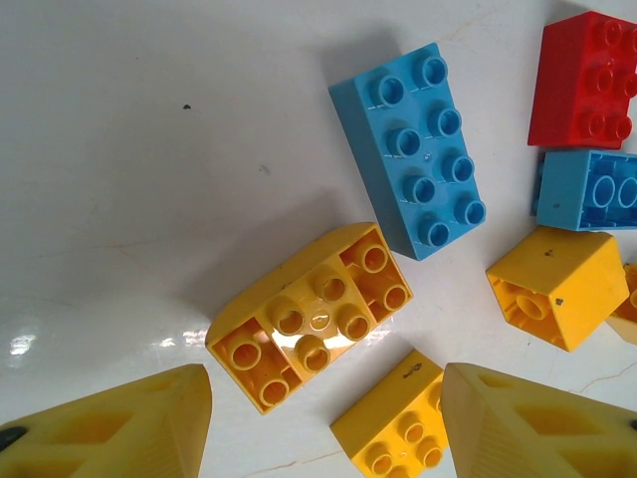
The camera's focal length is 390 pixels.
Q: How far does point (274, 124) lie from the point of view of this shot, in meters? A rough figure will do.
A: About 0.13 m.
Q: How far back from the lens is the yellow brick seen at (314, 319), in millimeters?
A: I'd say 122 mm.
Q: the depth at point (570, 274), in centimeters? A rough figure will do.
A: The depth is 15 cm.
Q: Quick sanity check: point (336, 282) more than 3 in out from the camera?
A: Yes
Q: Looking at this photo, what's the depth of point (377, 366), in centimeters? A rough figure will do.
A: Around 16 cm.
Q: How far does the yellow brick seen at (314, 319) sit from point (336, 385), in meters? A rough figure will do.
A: Best guess: 0.05 m.
